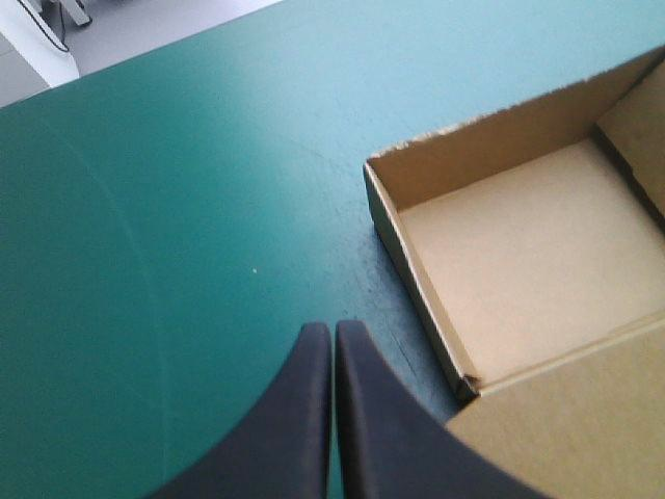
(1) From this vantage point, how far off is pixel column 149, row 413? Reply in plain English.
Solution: I'd estimate 44.0 cm.
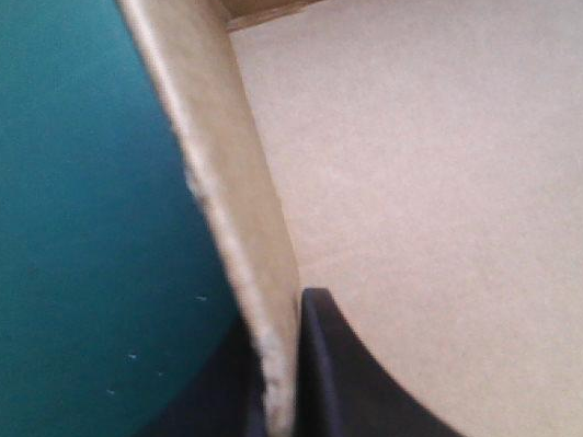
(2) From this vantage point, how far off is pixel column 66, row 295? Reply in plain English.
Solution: I'd estimate 17.5 cm.
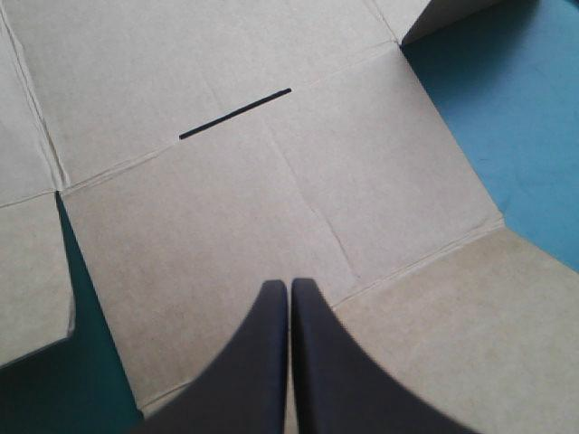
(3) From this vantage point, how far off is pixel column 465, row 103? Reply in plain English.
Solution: I'd estimate 21.6 cm.
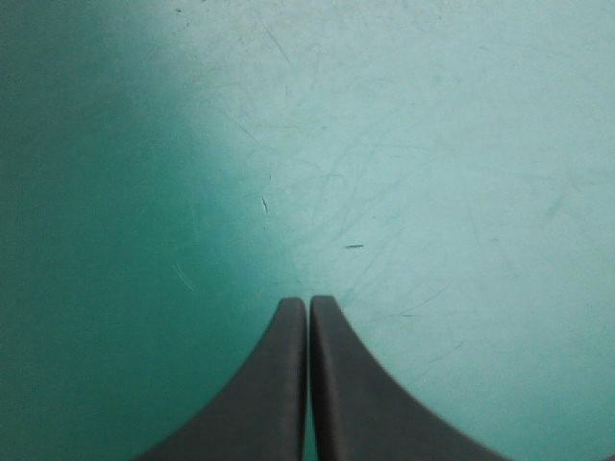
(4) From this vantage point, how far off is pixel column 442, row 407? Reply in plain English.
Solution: I'd estimate 20.9 cm.
